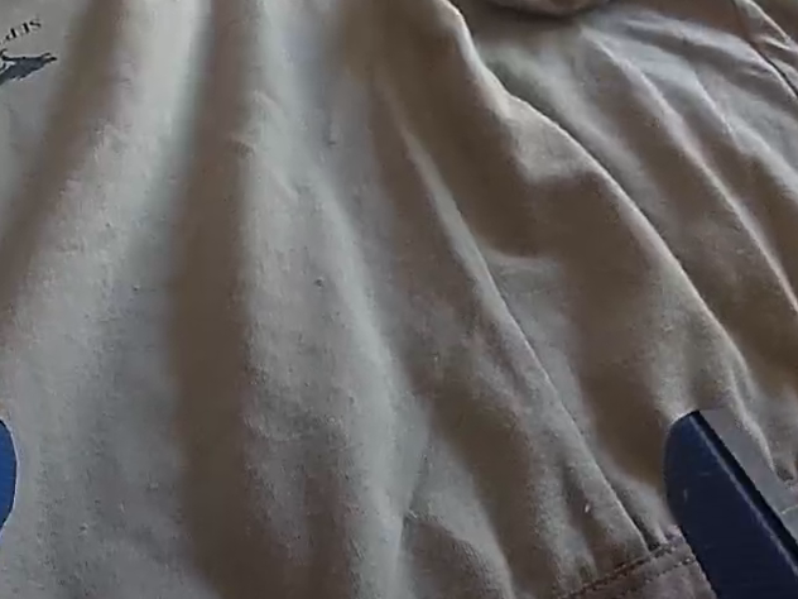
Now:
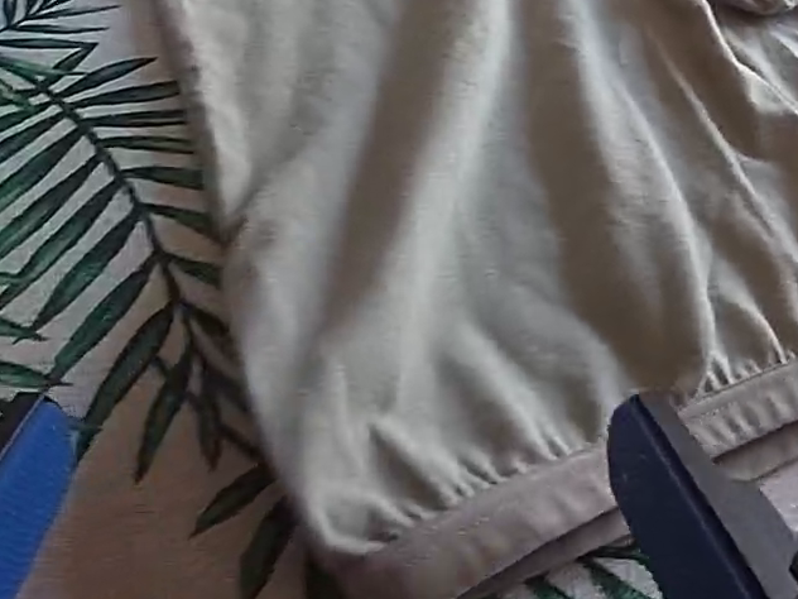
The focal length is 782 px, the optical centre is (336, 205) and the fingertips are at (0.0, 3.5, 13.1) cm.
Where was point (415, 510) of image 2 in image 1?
out of view
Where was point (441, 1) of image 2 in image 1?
[80, 111]
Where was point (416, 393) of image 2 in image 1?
out of view
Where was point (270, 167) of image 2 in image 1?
out of view
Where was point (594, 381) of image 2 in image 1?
out of view
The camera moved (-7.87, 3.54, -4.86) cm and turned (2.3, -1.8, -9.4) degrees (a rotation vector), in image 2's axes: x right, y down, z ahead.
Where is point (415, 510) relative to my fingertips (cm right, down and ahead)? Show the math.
Match in image 1: out of view, so can't triangulate
Depth by eye ≈ 11.7 cm
Right of the camera ≈ 1.3 cm
Down from the camera ≈ 4.8 cm
Offset = (right, down, depth) - fingertips = (1.3, 4.8, 11.7) - (0.0, 3.5, 13.1) = (1.3, 1.3, -1.4) cm
Between the fingers? yes
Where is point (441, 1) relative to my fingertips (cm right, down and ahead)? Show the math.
Match in image 1: (80, 111)
Lens distortion: small
With the camera's turn undone = (80, 111) rotated by (-2.3, 1.8, 9.4) degrees = (124, 105)
Parallax in x = 124 - 441 = -317 px
Pixels from centre = 124 - 336 = -212 px
Depth = (focal length · move right - pixels from centre · move ahead) / parallax = (782 · (-7.87) - (-212) · (-4.86)) / (-317) = (-6154.34 - 1030.32) / (-317) = -7184.66 / (-317) = 22.7 cm
Right of the camera ≈ 3.1 cm
Down from the camera ≈ -6.1 cm
Offset = (right, down, depth) - fingertips = (3.1, -6.1, 22.7) - (0.0, 3.5, 13.1) = (3.1, -9.6, 9.6) cm
Between the fingers? no
